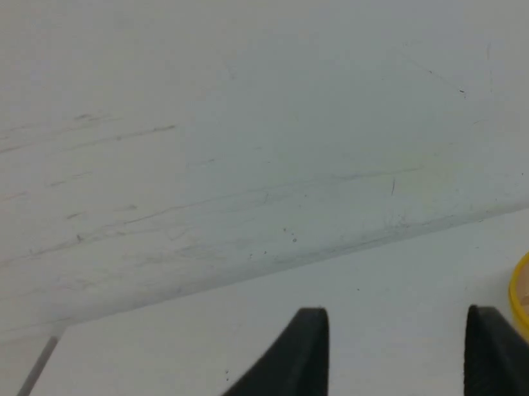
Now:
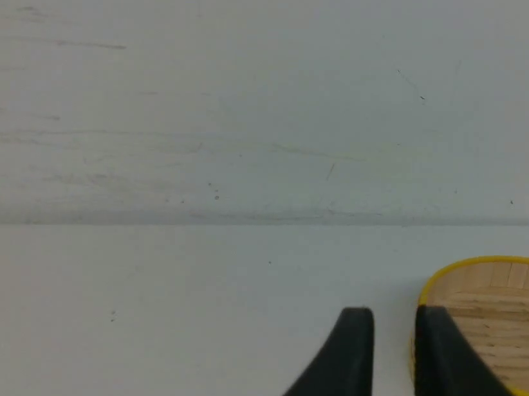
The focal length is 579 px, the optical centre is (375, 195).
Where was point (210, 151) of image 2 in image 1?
[276, 199]
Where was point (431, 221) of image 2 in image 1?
[506, 209]
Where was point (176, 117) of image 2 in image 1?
[237, 176]
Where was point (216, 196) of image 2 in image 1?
[293, 239]
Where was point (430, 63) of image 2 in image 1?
[461, 56]
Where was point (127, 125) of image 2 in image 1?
[197, 196]
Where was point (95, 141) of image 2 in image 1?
[173, 218]
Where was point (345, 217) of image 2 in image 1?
[419, 227]
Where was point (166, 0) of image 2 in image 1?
[200, 73]
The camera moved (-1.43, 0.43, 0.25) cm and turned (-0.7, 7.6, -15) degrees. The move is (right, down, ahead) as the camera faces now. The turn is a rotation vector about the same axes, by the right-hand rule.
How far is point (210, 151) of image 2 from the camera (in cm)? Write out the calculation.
Same point in image 1: (276, 199)
Lens distortion: small
Without the rotation = (276, 199) rotated by (0.7, -7.6, 15) degrees = (199, 155)
Disparity in x = 199 − 210 = -11 px
Pixels from centre = 199 − 375 = -176 px
Depth = (focal length × move right − pixels from centre × move ahead) ÷ disparity = (579 × (-1.43) − (-176) × 0.25) ÷ (-11) = (-827.97 − (-44)) ÷ (-11) = -783.97 ÷ (-11) = 71.3 cm
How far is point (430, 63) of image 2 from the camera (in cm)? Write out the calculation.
Same point in image 1: (461, 56)
Lens distortion: small
Without the rotation = (461, 56) rotated by (0.7, -7.6, 15) degrees = (418, 67)
Disparity in x = 418 − 430 = -12 px
Pixels from centre = 418 − 375 = 43 px
Depth = (focal length × move right − pixels from centre × move ahead) ÷ disparity = (579 × (-1.43) − 43 × 0.25) ÷ (-12) = (-827.97 − 10.75) ÷ (-12) = -838.72 ÷ (-12) = 69.9 cm
